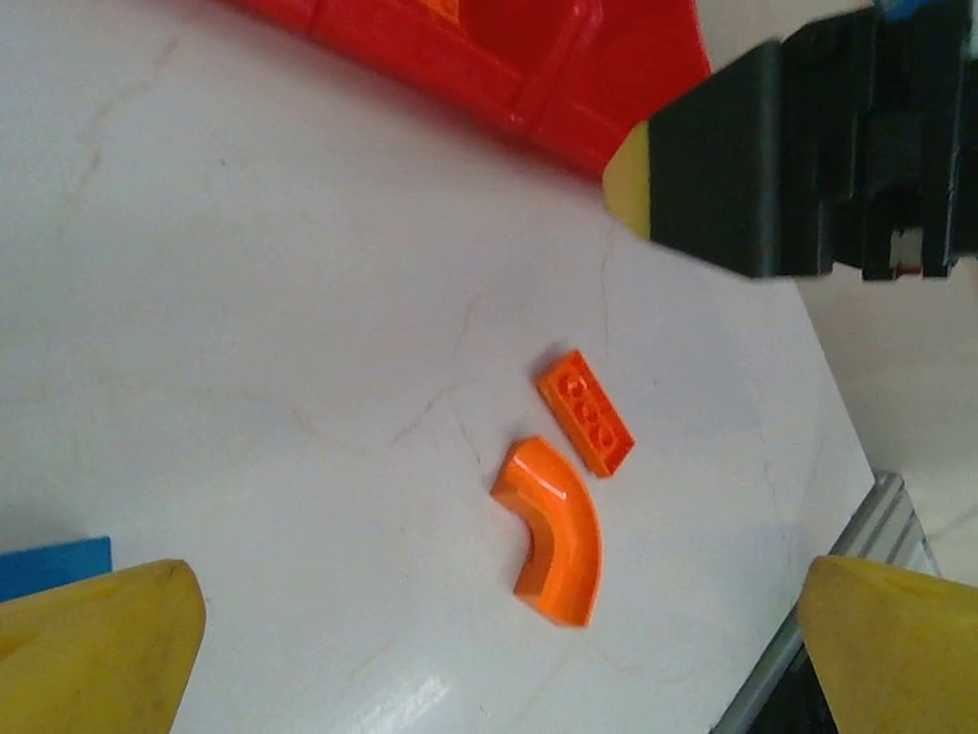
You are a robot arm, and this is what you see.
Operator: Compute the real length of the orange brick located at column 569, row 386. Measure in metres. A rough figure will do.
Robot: 0.06 m.
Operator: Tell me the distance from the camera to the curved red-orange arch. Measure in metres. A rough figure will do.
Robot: 0.28 m.
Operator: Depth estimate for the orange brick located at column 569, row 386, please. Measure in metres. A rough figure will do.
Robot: 0.31 m.
